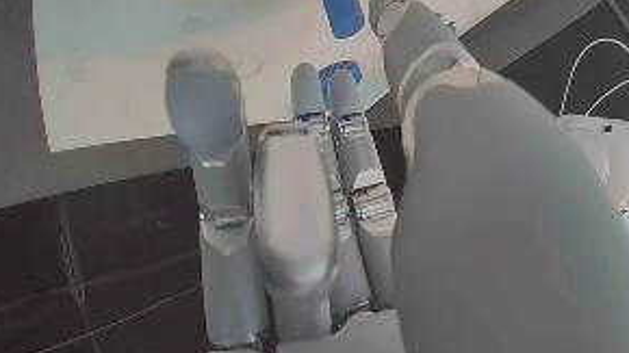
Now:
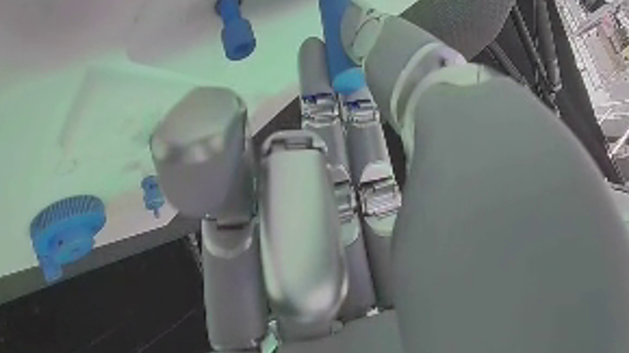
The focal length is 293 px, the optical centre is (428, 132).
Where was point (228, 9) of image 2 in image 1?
out of view
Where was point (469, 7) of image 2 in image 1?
out of view
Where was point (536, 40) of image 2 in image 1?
out of view
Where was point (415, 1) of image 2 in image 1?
out of view
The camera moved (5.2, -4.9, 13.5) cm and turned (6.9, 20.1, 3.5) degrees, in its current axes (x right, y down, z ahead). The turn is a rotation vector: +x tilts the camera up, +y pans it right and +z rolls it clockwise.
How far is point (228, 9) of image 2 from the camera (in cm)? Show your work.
Match in image 1: out of view, so can't triangulate
Estimated depth ≈ 9.6 cm
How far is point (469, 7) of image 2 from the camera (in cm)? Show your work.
Match in image 1: out of view, so can't triangulate
Estimated depth ≈ 33.5 cm
